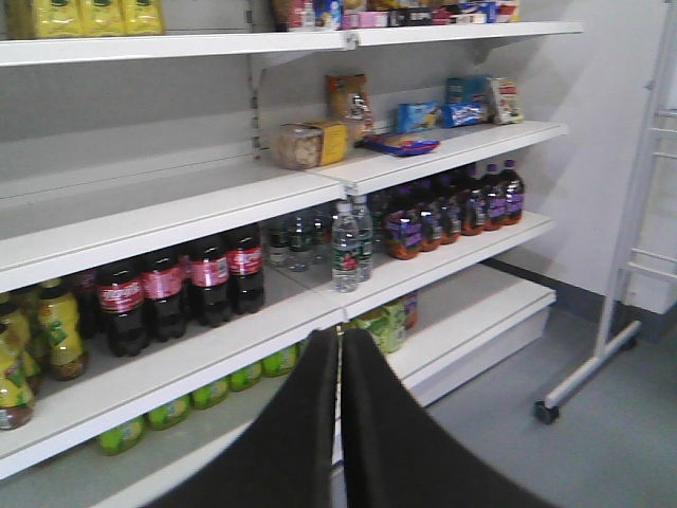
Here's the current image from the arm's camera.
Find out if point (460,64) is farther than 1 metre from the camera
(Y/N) Y.
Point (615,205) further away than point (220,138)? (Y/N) Y.
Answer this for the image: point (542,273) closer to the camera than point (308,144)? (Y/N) N.
